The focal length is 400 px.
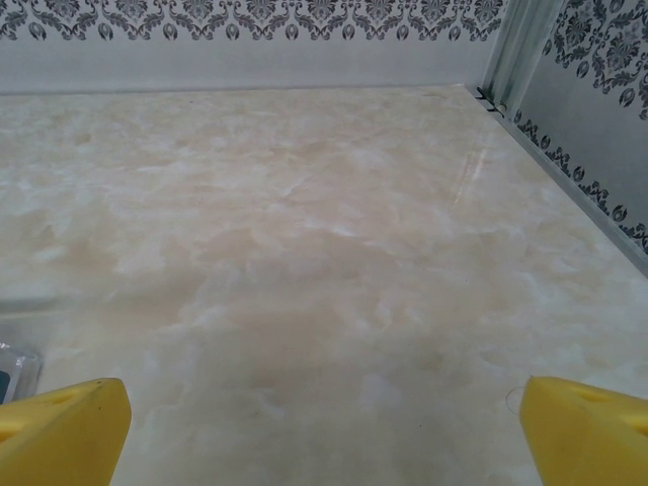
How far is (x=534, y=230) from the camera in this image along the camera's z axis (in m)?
0.275

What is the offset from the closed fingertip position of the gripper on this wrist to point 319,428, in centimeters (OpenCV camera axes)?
(-0.3, 4.3, 7.9)

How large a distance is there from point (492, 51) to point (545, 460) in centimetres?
48.8

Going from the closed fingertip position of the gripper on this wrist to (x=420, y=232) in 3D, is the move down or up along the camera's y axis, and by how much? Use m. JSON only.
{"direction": "up", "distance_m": 0.045}

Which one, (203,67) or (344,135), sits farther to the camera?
(203,67)

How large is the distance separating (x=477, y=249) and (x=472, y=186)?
7.1cm

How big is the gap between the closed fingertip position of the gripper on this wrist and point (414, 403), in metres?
0.104

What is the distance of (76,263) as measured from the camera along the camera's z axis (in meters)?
0.228

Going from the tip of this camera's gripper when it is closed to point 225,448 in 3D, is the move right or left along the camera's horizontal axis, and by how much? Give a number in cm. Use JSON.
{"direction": "left", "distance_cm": 4.2}

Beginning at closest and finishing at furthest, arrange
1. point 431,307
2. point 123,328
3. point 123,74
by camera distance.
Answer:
point 123,328 < point 431,307 < point 123,74

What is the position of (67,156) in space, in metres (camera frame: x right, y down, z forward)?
(-0.198, -0.070, 0.303)

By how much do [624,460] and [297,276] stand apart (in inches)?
7.11

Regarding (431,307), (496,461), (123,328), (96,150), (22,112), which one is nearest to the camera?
(496,461)

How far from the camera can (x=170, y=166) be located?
30.2cm

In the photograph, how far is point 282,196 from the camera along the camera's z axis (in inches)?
11.20

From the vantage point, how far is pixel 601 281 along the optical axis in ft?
0.800

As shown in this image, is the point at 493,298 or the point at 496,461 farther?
the point at 493,298

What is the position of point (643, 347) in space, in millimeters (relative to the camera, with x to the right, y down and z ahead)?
(171, 54, 211)

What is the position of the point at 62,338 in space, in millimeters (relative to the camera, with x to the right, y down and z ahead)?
(-129, 45, 195)

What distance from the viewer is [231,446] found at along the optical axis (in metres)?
0.164

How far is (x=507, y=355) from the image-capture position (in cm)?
20.3

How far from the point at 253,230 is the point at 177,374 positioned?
10.3cm

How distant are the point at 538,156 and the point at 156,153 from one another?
1.076ft

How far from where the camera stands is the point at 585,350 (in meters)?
0.207

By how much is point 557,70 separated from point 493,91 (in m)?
0.078

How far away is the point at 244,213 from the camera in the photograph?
269 mm

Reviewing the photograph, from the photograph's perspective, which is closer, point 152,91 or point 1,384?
point 1,384
